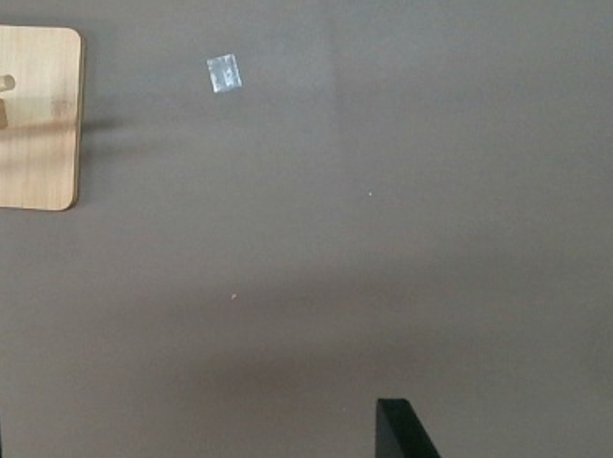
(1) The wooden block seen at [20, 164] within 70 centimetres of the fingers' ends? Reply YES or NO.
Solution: YES
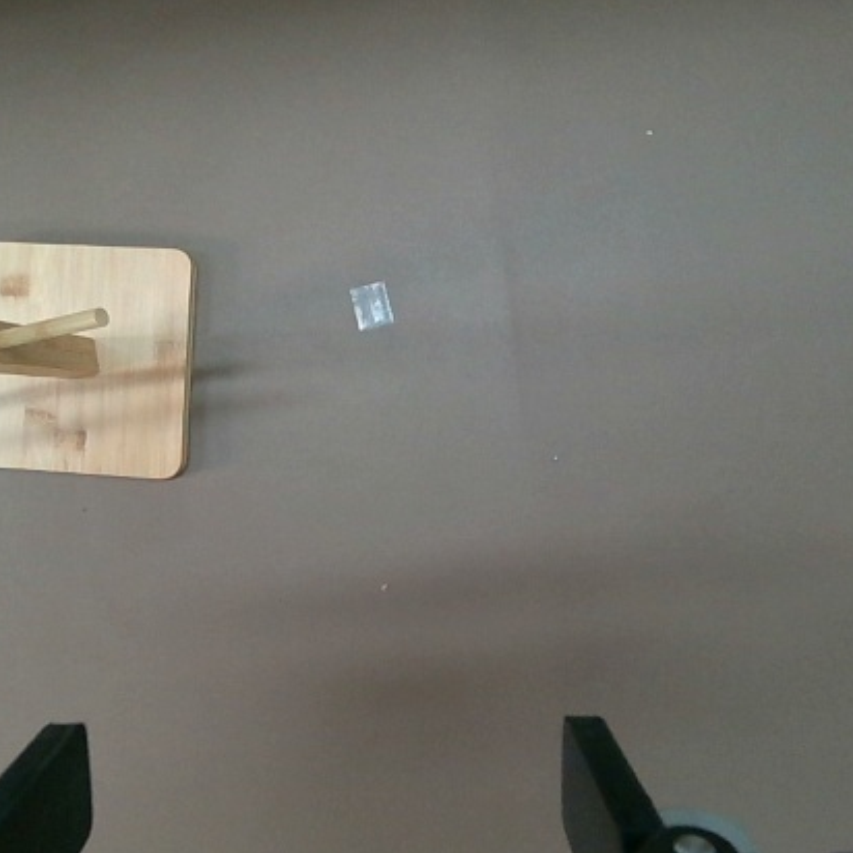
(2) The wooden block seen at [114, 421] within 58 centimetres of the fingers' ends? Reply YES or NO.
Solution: YES
